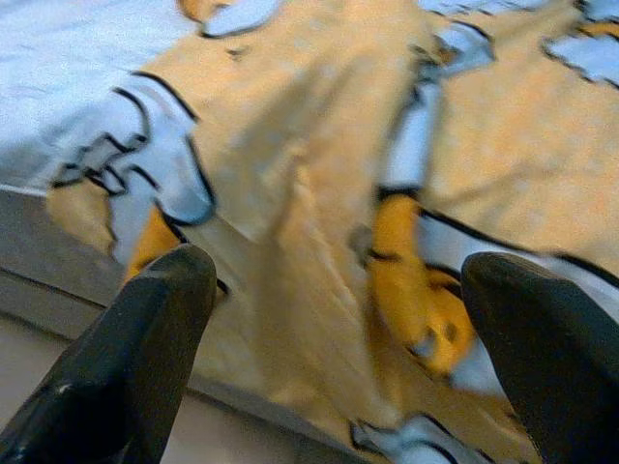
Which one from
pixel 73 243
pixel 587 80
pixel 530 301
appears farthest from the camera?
pixel 73 243

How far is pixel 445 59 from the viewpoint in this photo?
1.164 feet

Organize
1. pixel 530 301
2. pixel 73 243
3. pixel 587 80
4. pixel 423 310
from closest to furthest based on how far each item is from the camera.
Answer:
pixel 530 301, pixel 423 310, pixel 587 80, pixel 73 243

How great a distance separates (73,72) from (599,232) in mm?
498

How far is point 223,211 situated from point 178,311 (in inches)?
8.63

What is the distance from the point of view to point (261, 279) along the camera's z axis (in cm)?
32.1

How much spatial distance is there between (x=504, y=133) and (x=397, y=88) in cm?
8.7

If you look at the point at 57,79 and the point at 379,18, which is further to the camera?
the point at 57,79

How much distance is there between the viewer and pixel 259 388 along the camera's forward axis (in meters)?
0.397

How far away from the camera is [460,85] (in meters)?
0.327

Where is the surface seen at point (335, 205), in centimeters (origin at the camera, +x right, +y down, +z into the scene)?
(1.6, -1.4, 25.9)

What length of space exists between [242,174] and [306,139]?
0.053 metres

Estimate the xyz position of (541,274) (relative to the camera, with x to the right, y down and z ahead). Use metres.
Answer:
(0.047, 0.010, 0.080)

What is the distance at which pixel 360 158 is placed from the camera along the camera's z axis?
0.254m

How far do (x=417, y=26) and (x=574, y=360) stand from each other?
0.993 ft

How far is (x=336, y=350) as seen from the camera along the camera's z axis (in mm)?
295

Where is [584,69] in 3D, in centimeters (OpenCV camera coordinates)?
(23.4, -13.5, 33.2)

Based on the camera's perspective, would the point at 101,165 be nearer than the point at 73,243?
Yes

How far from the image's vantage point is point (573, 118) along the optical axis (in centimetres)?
28.9

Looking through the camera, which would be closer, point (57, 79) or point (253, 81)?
point (253, 81)

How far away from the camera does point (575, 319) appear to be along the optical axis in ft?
0.218

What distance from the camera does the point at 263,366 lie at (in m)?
0.386

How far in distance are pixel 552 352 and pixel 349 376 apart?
252mm
